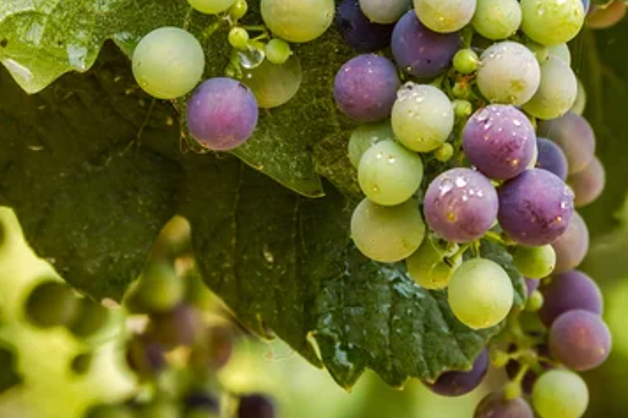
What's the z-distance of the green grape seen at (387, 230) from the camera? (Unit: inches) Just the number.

14.2

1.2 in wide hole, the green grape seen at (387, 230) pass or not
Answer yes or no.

yes

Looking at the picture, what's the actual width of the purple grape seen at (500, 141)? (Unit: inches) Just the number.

0.5

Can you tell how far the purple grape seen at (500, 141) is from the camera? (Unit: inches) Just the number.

13.5

